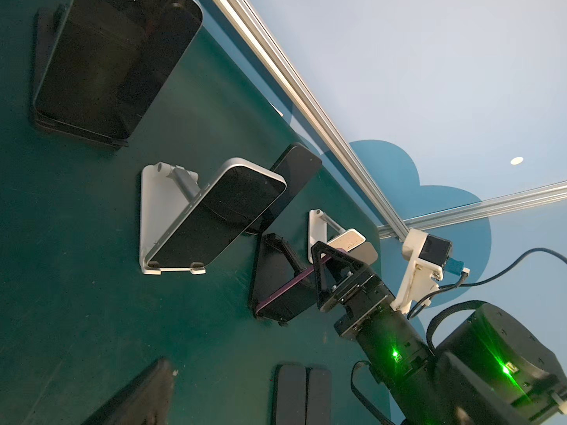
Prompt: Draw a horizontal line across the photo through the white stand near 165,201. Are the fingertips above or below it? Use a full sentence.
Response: In the photo, the fingertips are below the white stand near 165,201.

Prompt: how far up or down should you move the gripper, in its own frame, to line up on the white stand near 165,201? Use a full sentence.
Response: The gripper's vertical error to the white stand near 165,201, expressed in its own frame, is 3.0 cm down.

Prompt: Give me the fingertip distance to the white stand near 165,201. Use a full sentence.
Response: The white stand near 165,201 is located 25.7 cm from the end effector's fingertips.

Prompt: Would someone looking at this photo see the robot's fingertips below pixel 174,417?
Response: No.

